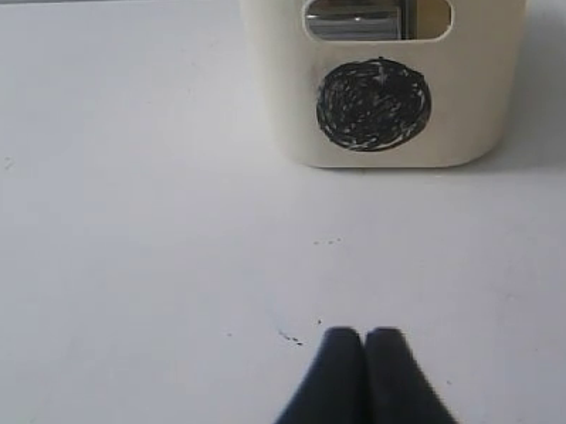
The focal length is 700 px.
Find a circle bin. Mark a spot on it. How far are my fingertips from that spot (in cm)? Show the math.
Where the fingertips would meet: at (363, 378), depth ≈ 12.0 cm
Circle bin: at (410, 92), depth ≈ 40.1 cm
Ahead = object depth − fingertip depth = 40.1 − 12.0 = 28.1 cm
Right of the fingertips ≈ 3.1 cm
Down from the fingertips ≈ -8.9 cm
Total distance = √(ahead² + right² + down²) = √(28.1² + 3.1² + (-8.9)²) = 29.6 cm
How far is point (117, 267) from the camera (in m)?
0.376
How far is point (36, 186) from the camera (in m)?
0.443
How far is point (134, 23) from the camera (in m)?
0.655
